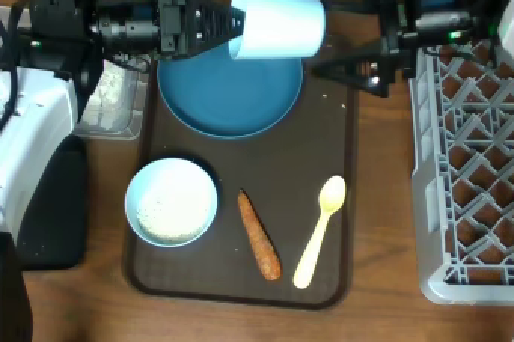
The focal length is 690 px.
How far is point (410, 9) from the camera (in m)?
0.65
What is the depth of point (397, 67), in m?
0.64
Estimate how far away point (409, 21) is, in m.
0.64
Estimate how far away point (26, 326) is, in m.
0.50
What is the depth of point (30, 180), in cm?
53.6
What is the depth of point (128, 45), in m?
0.67
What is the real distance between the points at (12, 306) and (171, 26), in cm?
33.3
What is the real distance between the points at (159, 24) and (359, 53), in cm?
19.0
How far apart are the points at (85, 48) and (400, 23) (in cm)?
29.1
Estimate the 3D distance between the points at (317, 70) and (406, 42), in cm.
8.8
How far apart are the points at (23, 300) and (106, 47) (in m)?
0.28
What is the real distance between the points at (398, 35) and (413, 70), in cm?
5.0
